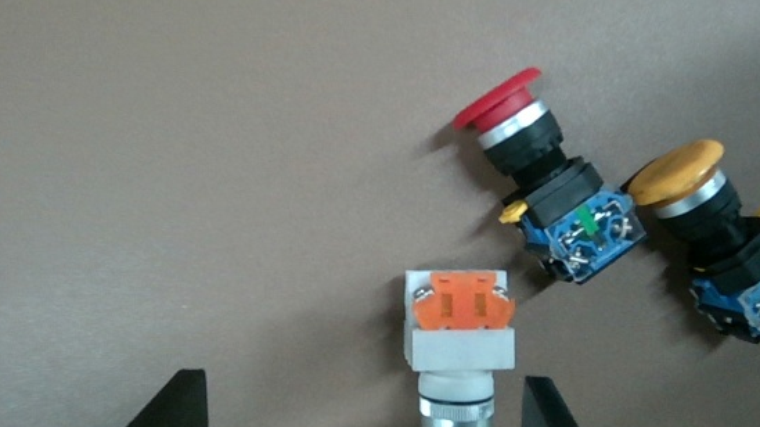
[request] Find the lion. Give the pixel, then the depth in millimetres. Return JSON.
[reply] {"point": null, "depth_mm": null}
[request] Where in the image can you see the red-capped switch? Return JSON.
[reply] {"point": [546, 165]}
